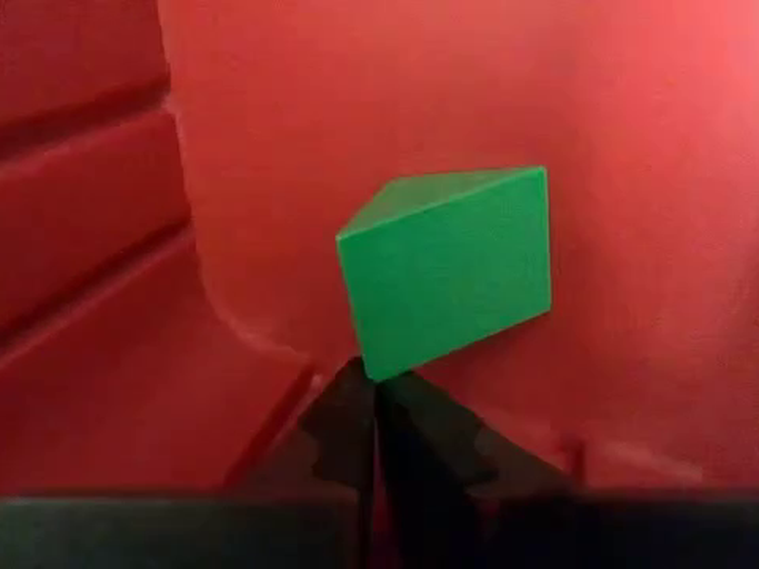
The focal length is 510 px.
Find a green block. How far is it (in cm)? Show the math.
Pixel: (443, 242)
Opposite edges: (348, 289), (548, 243)
Apparent span = √((548 - 348)² + (289 - 243)²) = 205 px
Physical span ≈ 3.9 cm
Depth = focal length · physical span / apparent span = 510 · 3.9 / 205 = 9.7 cm
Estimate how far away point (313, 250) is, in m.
0.13
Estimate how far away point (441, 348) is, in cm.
9.6
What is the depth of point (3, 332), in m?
0.09
